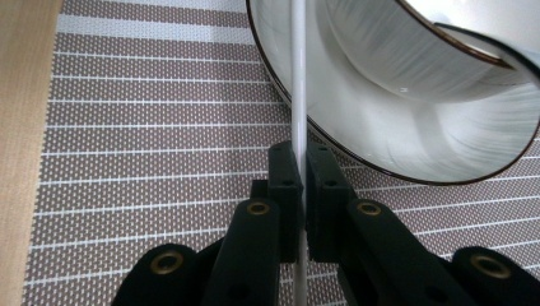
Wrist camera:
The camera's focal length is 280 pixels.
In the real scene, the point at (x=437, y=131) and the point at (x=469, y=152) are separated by 19 mm, point to point.
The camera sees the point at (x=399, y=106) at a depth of 161 mm.
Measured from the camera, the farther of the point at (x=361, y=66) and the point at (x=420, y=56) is the point at (x=361, y=66).
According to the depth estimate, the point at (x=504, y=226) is 162 mm from the camera.
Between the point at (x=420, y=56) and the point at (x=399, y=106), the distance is 66 mm.
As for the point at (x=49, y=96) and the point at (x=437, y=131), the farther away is the point at (x=437, y=131).
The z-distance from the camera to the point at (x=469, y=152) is 150 mm.
